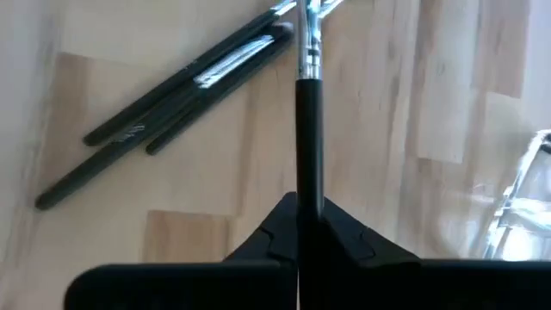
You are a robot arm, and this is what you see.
Question: Guess how far the surface at (69, 171) is from the lens.
(a) 5.4 cm
(b) 11.7 cm
(c) 2.5 cm
Answer: (b) 11.7 cm

Question: please estimate depth for the surface at (281, 30)
(a) 13.8 cm
(b) 28.1 cm
Answer: (a) 13.8 cm

Question: As seen in the photo, which lies farther from the camera: the surface at (456, 104) or the surface at (70, 115)?
(a) the surface at (70, 115)
(b) the surface at (456, 104)
Answer: (b) the surface at (456, 104)

Question: How do the surface at (22, 52) and the surface at (313, 29) compare, which is closer to the camera?
(a) the surface at (22, 52)
(b) the surface at (313, 29)
Answer: (b) the surface at (313, 29)

Question: Roughly how far is the surface at (22, 52) from the surface at (281, 30) in the actual scene?
(a) 21.5 cm
(b) 5.6 cm
(c) 11.0 cm
Answer: (c) 11.0 cm

Question: Please determine how far apart the surface at (313, 29) and the surface at (69, 171) are.
(a) 5.4 cm
(b) 2.5 cm
(c) 1.2 cm
(d) 11.4 cm
Answer: (d) 11.4 cm

Question: Check whether the distance from the camera to the surface at (7, 231) is below 20 cm.
(a) No
(b) Yes
Answer: (b) Yes

